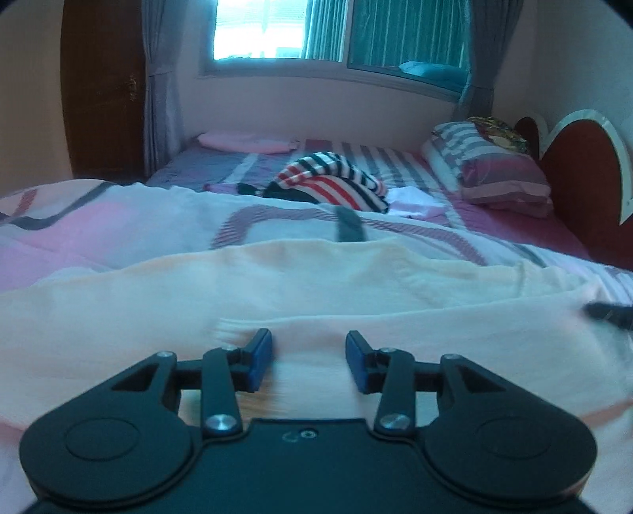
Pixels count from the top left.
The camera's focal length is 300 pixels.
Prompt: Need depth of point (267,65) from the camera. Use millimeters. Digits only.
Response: 1398

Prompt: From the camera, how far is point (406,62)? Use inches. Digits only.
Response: 60.8

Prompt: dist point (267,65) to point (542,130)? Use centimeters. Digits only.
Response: 164.2

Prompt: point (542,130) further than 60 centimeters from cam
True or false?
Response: true

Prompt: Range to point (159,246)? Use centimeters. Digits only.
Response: 22.9

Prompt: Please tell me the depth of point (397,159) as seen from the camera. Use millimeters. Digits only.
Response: 1449

